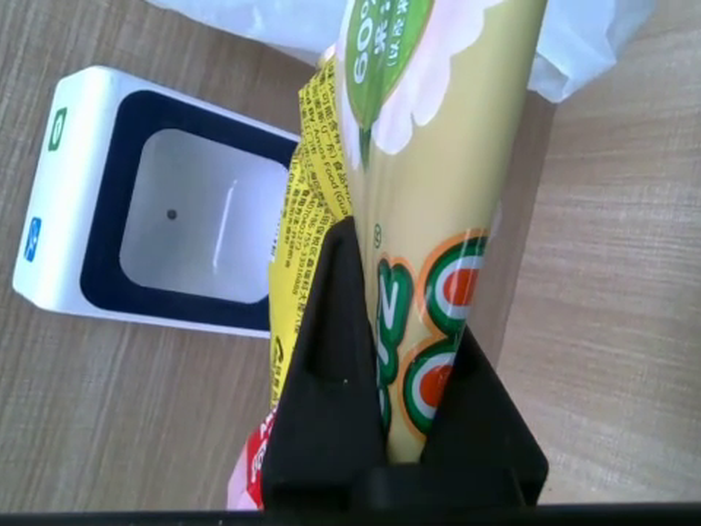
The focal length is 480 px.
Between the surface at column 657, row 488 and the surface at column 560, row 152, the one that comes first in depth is the surface at column 657, row 488.
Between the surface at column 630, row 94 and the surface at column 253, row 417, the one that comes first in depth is the surface at column 253, row 417.
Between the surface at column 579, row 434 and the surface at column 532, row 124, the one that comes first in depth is the surface at column 579, row 434.
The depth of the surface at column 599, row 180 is 35.6 cm.
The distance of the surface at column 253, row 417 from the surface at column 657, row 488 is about 24.4 cm.
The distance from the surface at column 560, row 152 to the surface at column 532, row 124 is 3.2 cm.
